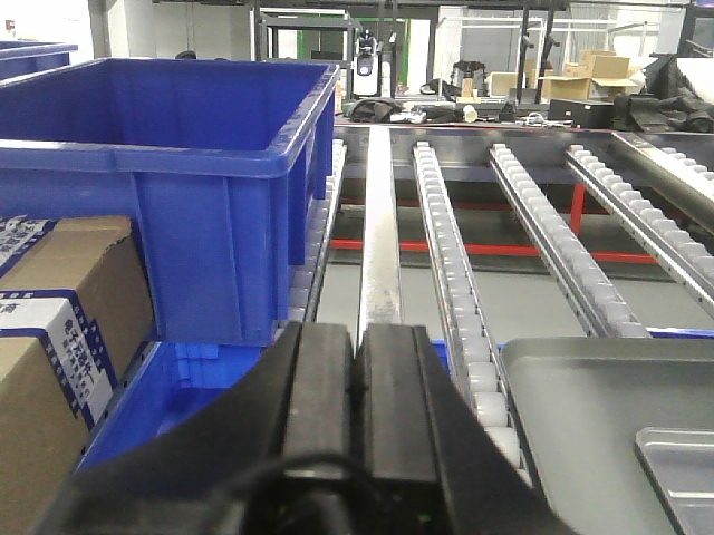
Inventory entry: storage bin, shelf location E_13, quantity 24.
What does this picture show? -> A robot gripper's dark fingers reach toward a workspace with blue plastic bins, cardboard boxes, a grey tray and rows of rollers, with assorted clutter in the background.
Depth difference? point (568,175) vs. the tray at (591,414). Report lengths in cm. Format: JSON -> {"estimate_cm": 68.9}
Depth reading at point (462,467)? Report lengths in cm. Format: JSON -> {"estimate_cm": 7.4}
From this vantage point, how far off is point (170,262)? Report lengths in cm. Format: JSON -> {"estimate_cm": 42.1}
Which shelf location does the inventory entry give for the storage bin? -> The storage bin's shelf location is E_13.
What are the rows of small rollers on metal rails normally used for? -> Sliding boxes or bins along
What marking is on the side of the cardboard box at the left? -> A blue and white printed label
